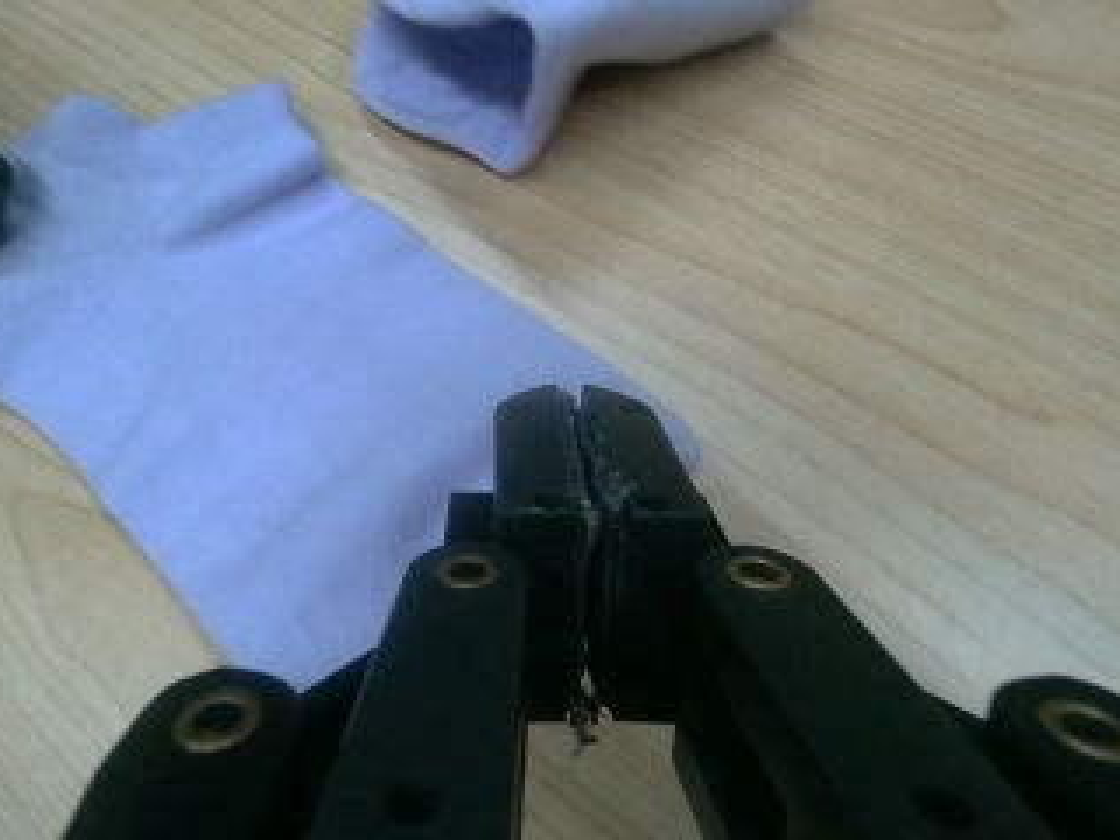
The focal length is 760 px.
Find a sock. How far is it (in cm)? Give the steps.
Location: (218, 323)
Edge pixels: (106, 502), (379, 211)
Size in the image = √((379 − 106)² + (502 − 211)²) = 399 px
Physical size ≈ 8.0 cm
Depth = focal length × physical size / size in the image = 760 × 8.0 / 399 = 15.2 cm
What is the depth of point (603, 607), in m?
0.080
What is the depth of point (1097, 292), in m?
0.148
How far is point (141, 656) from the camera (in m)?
0.133
